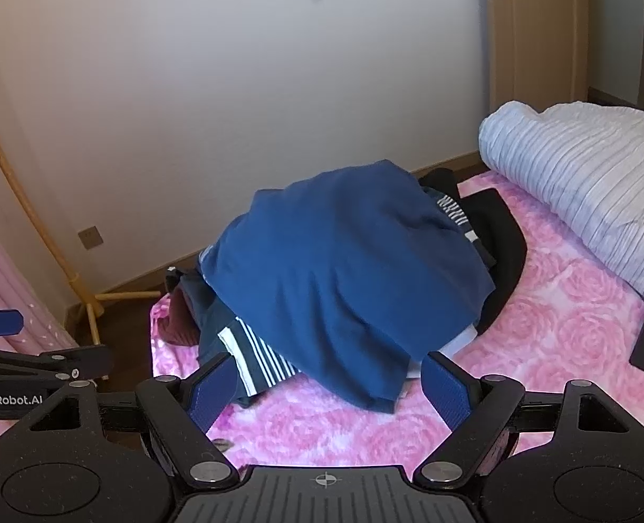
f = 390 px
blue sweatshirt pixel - x=348, y=279
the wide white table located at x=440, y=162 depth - No wide white table in this image
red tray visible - Nope
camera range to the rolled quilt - 22.0 inches
